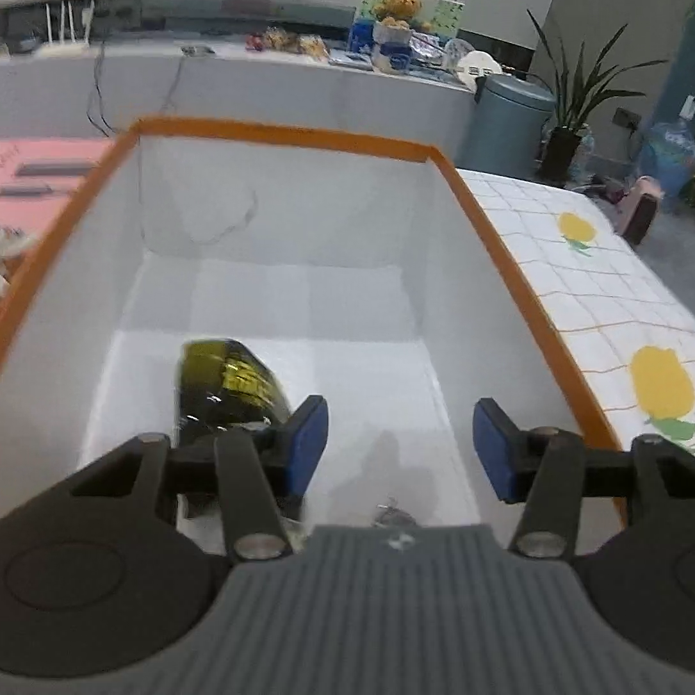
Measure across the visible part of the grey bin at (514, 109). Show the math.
Physical span ≈ 22.4 cm
Edges: (473, 117), (540, 139)
Span in the image = √((540 − 473)² + (139 − 117)²) = 71 px
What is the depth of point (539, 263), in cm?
45.7
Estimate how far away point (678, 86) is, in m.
1.877
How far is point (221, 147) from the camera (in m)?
0.290
